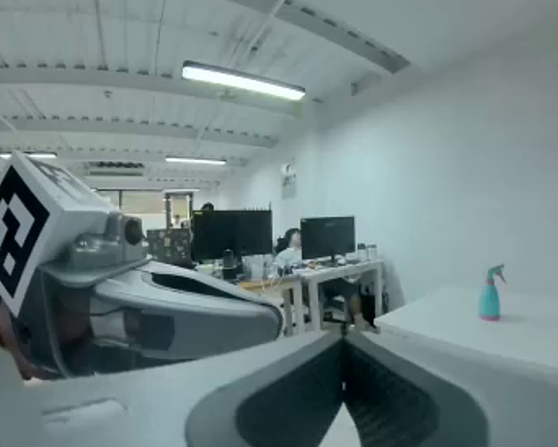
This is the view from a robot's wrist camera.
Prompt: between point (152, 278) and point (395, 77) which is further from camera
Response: Point (395, 77).

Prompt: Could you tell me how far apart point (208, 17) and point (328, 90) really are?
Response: 1.76 m.

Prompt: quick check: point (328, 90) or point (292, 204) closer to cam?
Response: Point (328, 90).

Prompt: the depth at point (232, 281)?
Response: 1.66 m.

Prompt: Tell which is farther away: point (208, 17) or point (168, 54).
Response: Point (168, 54).

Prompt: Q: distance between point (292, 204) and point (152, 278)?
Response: 3.44 m.

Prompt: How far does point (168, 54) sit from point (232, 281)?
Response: 2.31 m.

